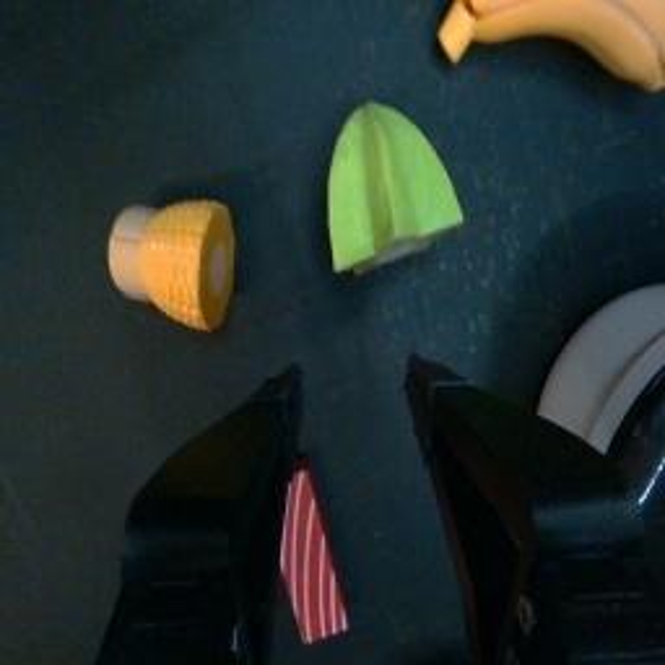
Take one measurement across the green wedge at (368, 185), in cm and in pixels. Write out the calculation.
True size ≈ 4.4 cm
Endpoints: (327, 201), (439, 160)
Size in the image = √((439 − 327)² + (201 − 160)²) = 119 px
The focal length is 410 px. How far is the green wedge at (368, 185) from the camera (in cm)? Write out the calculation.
Distance from the camera = focal length × true size / size in the image = 410 × 4.4 / 119 = 15.2 cm
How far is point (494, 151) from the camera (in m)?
0.181
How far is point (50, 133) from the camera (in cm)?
17.0
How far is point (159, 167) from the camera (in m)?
0.175
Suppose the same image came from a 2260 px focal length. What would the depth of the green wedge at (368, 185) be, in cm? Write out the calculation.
Distance from the camera = focal length × true size / size in the image = 2260 × 4.4 / 119 = 83.6 cm
